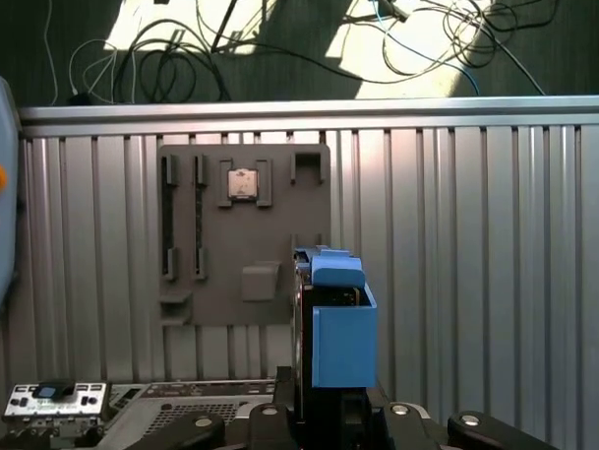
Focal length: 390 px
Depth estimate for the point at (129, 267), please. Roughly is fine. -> around 0.5 metres
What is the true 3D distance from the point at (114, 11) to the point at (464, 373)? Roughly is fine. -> around 1.5 metres
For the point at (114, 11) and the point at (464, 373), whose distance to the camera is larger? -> the point at (114, 11)
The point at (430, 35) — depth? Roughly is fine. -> around 1.3 metres
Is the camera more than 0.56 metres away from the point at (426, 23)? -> yes
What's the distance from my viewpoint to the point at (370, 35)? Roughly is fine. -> around 1.3 metres
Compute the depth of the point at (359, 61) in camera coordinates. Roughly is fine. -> around 1.3 metres
